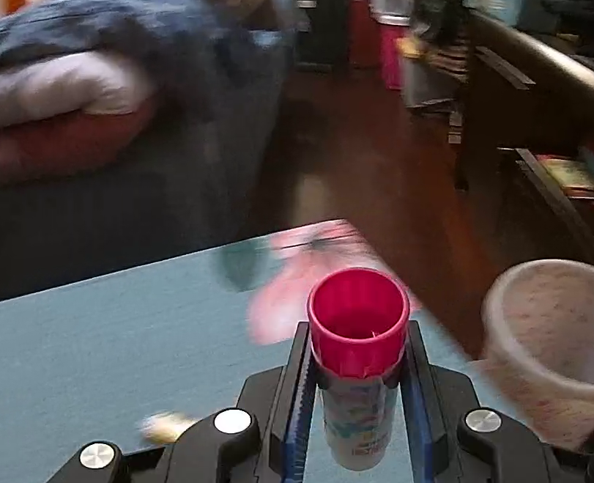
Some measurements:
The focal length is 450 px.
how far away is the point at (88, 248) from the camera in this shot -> ~63.3 cm
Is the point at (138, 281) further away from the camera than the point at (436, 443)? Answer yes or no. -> yes
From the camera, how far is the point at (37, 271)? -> ~66.2 cm
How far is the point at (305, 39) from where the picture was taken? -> ~253.3 cm
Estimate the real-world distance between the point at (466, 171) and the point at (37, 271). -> ~128.5 cm
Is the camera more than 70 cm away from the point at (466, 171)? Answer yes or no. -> yes
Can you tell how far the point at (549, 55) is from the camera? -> ~74.0 cm
